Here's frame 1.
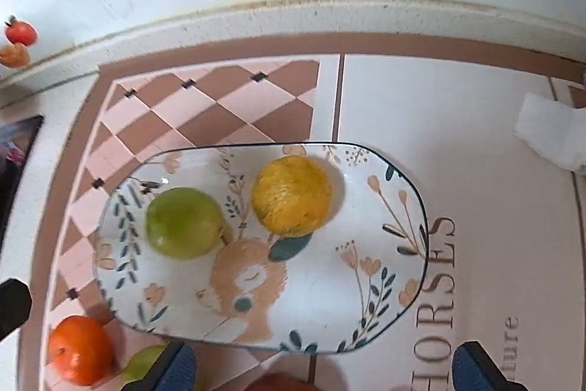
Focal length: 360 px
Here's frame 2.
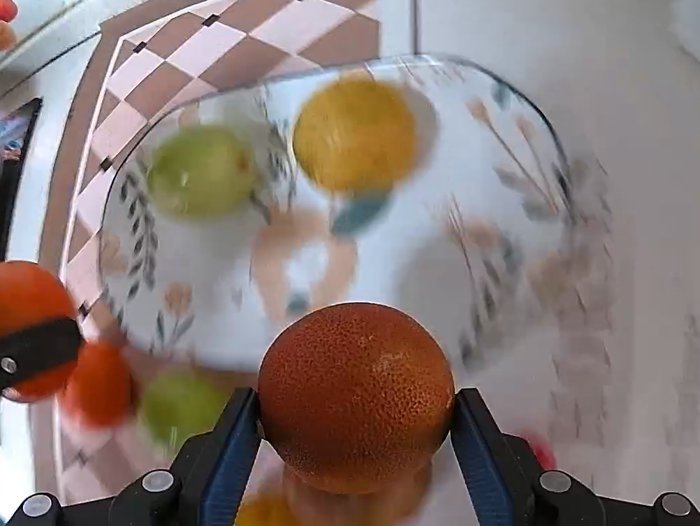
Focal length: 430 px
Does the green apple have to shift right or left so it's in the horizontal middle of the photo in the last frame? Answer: right
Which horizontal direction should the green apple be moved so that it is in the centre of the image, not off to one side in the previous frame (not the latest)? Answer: right
